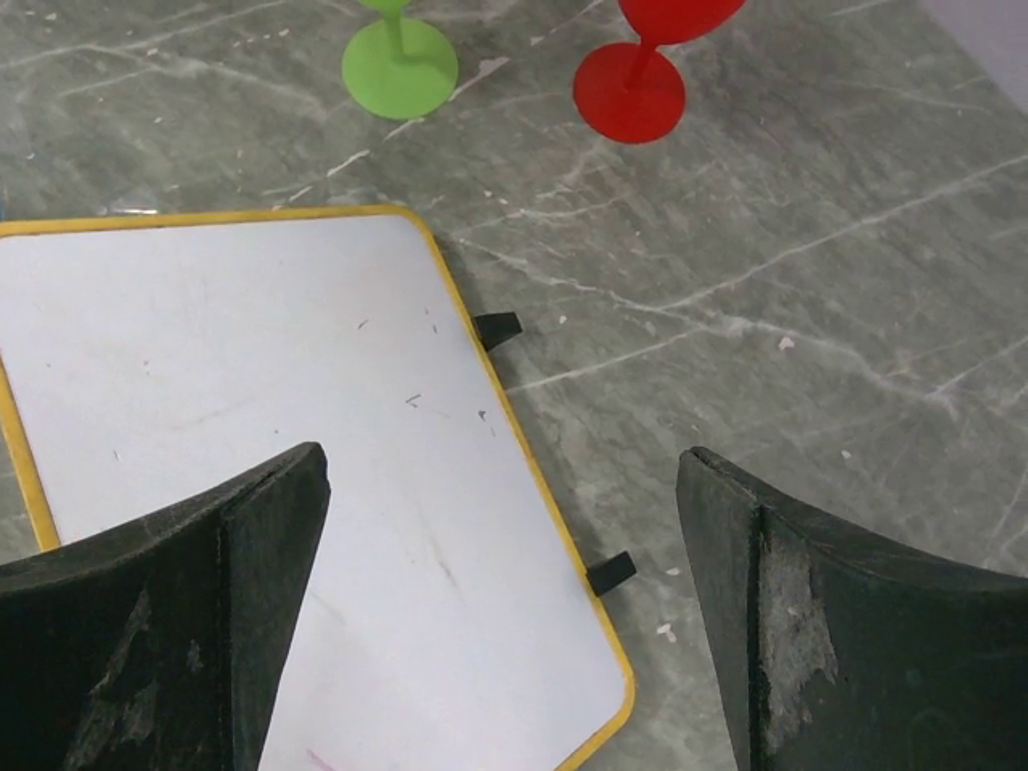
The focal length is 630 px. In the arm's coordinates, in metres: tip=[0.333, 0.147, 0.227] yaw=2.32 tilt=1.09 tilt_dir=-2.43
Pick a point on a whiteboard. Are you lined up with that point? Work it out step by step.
Whiteboard: at (183, 349)
Where the gripper would land if lowered vertically: (495, 484)
Gap right in the image: about -0.131 m
Gap up in the image: about 0.051 m
Image right, in the arm's axes = (cos(yaw), sin(yaw)) = (cos(2.32), sin(2.32)) = (-0.681, 0.732)
Image up, in the arm's axes = (-sin(yaw), cos(yaw)) = (-0.732, -0.681)
Move = gap right * image right + gap up * image up = -0.131 * (-0.681, 0.732) + 0.051 * (-0.732, -0.681) = (0.052, -0.131) m
Target = tip + move = (0.333, 0.147) + (0.052, -0.131) = (0.385, 0.016) m
Length of the move = sqrt(0.052^2 + (-0.131)^2) = 0.141 m
Lined up (within 0.02 m)? 0.141 >= 0.02, so no
